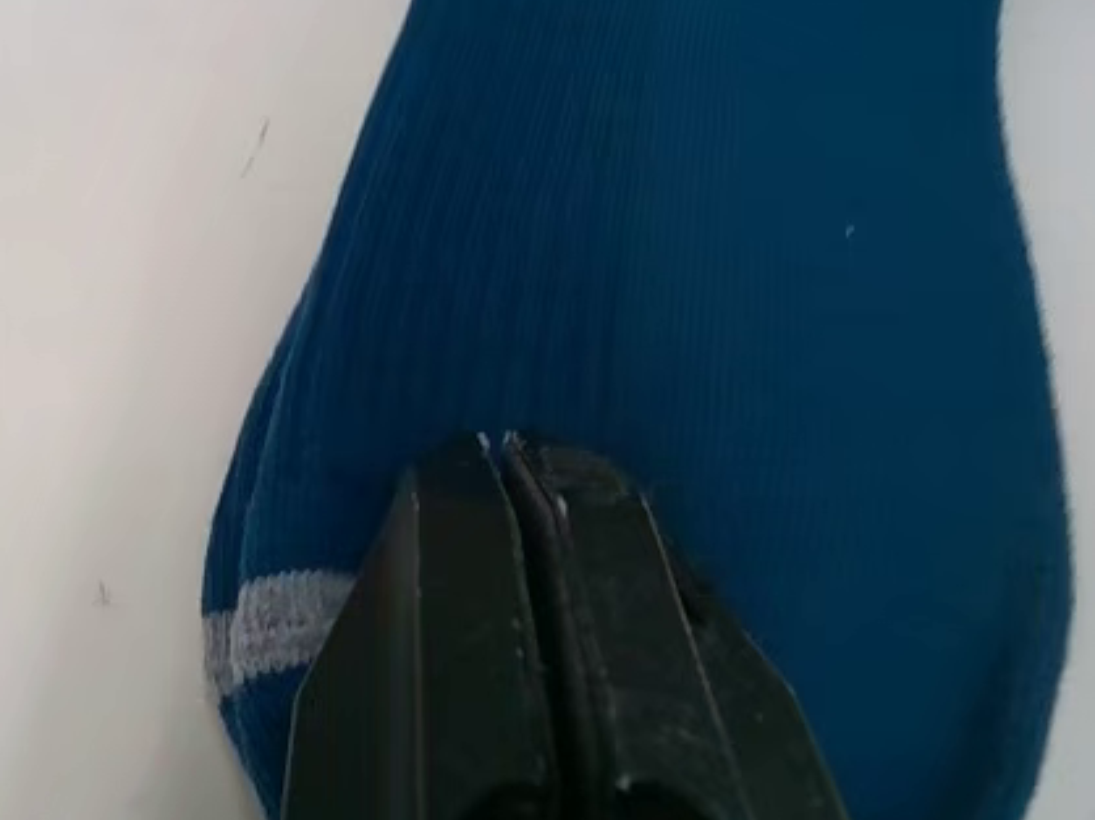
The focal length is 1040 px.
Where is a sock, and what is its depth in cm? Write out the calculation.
Location: (677, 216)
Edges: (336, 209), (1042, 363)
Size in the image = √((1042 - 336)² + (363 - 209)²) = 723 px
Real size ≈ 8.2 cm
Distance = focal length · real size / size in the image = 1040 · 8.2 / 723 = 11.8 cm
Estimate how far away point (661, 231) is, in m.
0.113
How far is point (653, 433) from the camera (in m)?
0.103
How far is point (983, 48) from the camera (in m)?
0.137
